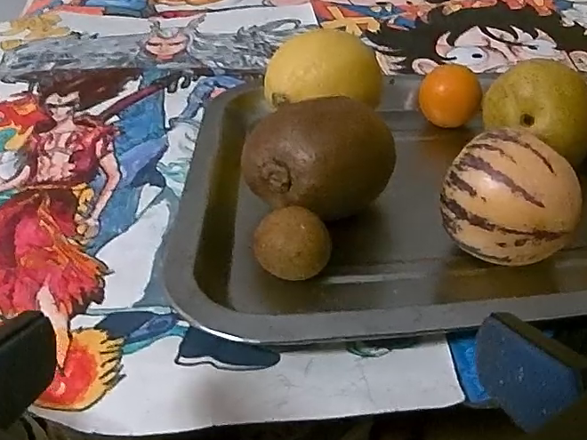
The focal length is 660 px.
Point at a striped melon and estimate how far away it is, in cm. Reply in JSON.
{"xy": [510, 197], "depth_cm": 21.4}
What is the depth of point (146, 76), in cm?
39.5
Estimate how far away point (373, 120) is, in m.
0.266
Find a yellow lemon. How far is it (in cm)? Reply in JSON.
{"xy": [324, 68], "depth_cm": 31.2}
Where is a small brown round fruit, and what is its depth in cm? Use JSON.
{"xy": [293, 242], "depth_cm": 23.1}
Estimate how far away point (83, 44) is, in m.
0.453
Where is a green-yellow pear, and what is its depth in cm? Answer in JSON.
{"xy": [537, 100], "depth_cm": 26.6}
